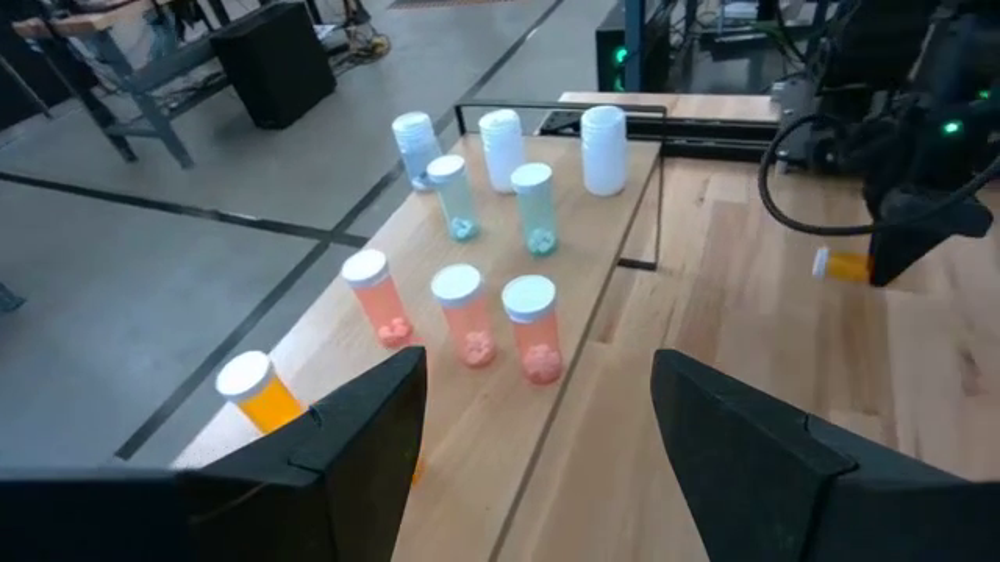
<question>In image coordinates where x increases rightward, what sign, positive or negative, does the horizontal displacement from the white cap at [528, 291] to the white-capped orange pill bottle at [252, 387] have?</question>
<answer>Negative.</answer>
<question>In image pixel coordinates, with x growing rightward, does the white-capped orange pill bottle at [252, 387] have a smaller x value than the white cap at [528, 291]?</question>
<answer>Yes.</answer>
